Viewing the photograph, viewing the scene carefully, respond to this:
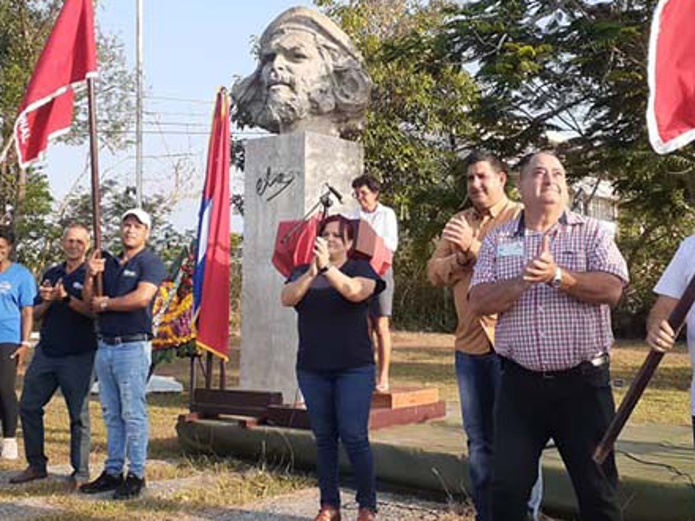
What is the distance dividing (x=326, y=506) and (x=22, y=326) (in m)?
3.72

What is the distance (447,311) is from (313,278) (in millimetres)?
20212

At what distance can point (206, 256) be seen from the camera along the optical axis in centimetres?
750

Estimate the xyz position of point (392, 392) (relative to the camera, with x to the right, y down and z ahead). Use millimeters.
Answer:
(336, 977, 7111)

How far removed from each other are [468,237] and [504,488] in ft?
3.98

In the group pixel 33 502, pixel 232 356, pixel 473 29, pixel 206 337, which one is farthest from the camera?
pixel 232 356

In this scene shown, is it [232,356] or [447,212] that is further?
[232,356]

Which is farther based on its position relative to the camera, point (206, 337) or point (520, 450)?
point (206, 337)

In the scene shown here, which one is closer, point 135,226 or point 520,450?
point 520,450

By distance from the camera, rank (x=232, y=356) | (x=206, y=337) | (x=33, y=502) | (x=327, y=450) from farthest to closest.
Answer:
(x=232, y=356)
(x=206, y=337)
(x=33, y=502)
(x=327, y=450)

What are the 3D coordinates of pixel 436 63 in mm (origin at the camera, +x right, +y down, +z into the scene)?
(1337, -2945, 14153)

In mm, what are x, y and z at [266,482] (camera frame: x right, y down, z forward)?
(-527, 1443, 6306)

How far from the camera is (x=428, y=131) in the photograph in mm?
21410

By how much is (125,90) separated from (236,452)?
24833 millimetres

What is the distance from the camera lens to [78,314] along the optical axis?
21.2 feet

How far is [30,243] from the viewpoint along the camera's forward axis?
2838 cm

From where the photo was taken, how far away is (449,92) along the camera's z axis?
2165 cm

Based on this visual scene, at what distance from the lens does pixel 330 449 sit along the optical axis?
491 centimetres

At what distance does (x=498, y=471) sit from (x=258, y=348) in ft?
14.8

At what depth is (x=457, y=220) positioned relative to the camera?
4419mm

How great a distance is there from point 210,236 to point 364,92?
198 centimetres

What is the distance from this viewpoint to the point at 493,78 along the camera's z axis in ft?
43.1

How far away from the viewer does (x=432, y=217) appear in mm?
15112
